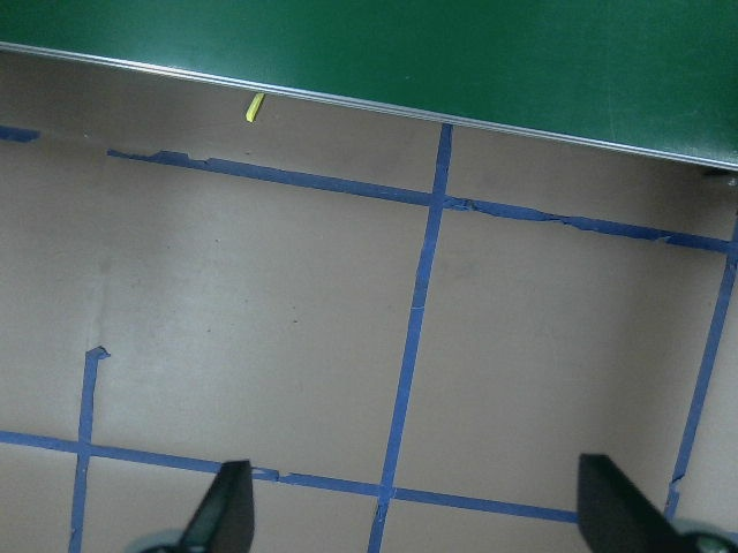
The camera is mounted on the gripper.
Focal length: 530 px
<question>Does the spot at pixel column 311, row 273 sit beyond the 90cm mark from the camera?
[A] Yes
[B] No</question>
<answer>[B]</answer>
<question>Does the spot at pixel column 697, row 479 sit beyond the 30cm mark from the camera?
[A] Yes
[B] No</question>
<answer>[A]</answer>
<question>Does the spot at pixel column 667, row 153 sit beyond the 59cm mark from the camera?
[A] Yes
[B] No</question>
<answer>[B]</answer>
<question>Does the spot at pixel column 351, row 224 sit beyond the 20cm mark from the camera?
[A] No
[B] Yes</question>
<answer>[B]</answer>
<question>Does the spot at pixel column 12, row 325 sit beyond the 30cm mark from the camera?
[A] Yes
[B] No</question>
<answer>[A]</answer>
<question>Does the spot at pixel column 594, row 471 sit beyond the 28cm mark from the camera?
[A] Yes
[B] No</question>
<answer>[B]</answer>
